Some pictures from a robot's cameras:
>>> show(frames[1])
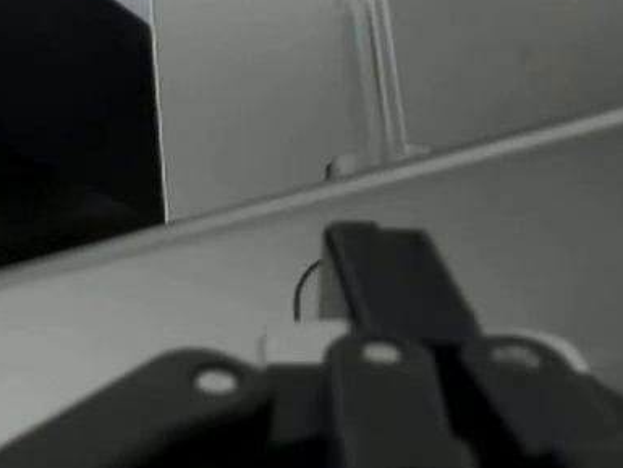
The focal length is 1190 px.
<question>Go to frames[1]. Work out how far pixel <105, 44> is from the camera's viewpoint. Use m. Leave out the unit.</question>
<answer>0.635</answer>
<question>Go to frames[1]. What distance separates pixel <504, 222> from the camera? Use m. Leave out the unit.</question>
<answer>0.225</answer>
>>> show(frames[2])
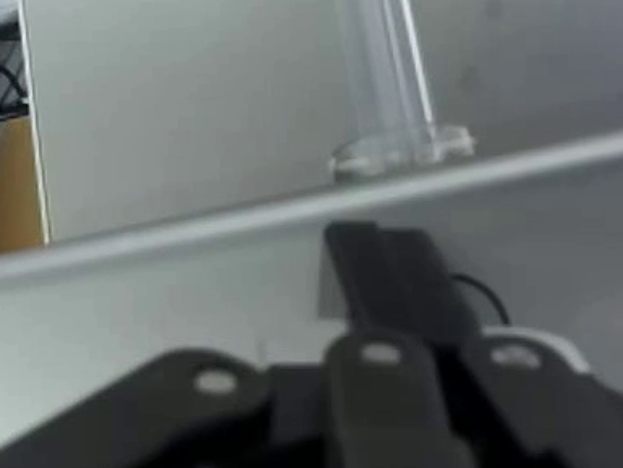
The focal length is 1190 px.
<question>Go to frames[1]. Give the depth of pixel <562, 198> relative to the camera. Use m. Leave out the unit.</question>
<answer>0.222</answer>
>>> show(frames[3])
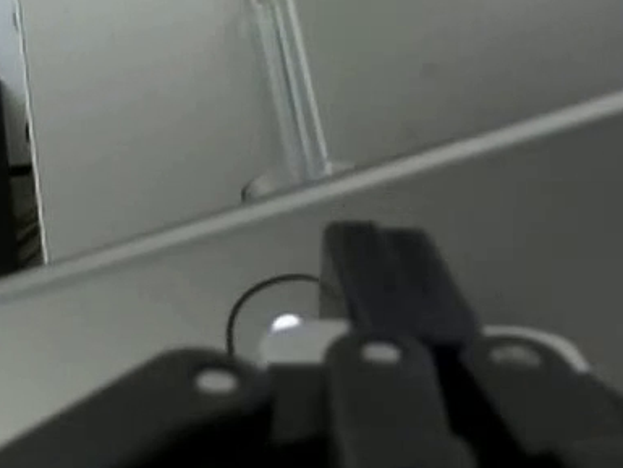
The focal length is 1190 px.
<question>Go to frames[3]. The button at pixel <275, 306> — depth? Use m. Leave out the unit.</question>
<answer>0.204</answer>
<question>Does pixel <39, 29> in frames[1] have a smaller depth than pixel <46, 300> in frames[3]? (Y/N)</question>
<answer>N</answer>
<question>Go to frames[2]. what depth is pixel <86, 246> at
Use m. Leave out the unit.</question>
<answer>0.191</answer>
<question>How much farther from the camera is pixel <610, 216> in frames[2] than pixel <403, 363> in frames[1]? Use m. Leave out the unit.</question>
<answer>0.051</answer>
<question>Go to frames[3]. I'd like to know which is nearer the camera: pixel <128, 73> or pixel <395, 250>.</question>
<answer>pixel <395, 250></answer>
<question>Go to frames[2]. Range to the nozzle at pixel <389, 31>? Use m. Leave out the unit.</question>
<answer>0.223</answer>
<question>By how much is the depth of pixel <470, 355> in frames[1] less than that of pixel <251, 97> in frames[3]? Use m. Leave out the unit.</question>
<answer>0.193</answer>
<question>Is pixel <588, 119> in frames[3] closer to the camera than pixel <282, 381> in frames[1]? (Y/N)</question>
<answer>N</answer>
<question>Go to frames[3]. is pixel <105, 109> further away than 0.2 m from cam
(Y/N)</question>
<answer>Y</answer>
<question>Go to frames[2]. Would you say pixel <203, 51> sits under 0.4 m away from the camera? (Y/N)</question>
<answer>Y</answer>
